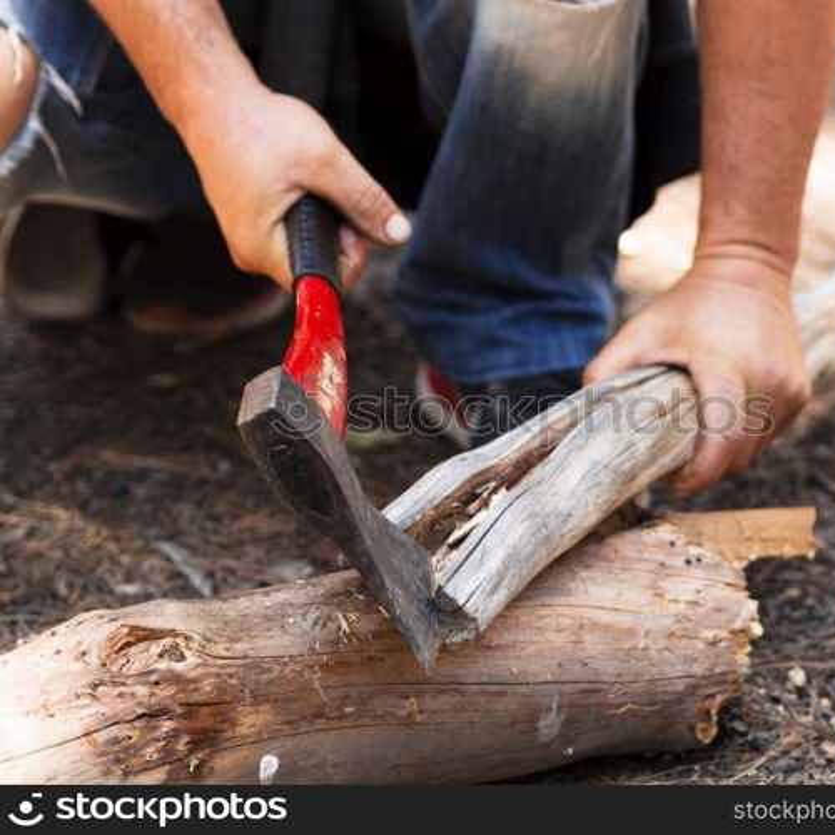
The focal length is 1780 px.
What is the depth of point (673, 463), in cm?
95.1
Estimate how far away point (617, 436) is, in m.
0.910
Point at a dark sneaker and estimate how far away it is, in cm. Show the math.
Pixel: (194, 286)
Endpoints: (127, 269), (286, 308)
Apparent size = √((286 − 127)² + (308 − 269)²) = 164 px
Real size ≈ 11.6 cm
Depth = focal length × real size ÷ apparent size = 1780 × 11.6 ÷ 164 = 125.9 cm
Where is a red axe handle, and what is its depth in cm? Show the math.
Pixel: (318, 309)
Endpoints: (308, 196), (339, 436)
Apparent size = √((339 − 308)² + (436 − 196)²) = 242 px
Real size ≈ 11.7 cm
Depth = focal length × real size ÷ apparent size = 1780 × 11.7 ÷ 242 = 86.1 cm
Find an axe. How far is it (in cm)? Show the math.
Pixel: (318, 446)
Endpoints: (291, 209), (425, 670)
Apparent size = √((425 − 291)² + (670 − 209)²) = 480 px
Real size ≈ 20.5 cm
Depth = focal length × real size ÷ apparent size = 1780 × 20.5 ÷ 480 = 76.0 cm
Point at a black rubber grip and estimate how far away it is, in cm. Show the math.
Pixel: (313, 241)
Endpoints: (306, 196), (338, 291)
Apparent size = √((338 − 306)² + (291 − 196)²) = 100 px
Real size ≈ 5.0 cm
Depth = focal length × real size ÷ apparent size = 1780 × 5.0 ÷ 100 = 89.0 cm
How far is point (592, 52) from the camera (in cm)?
98.1
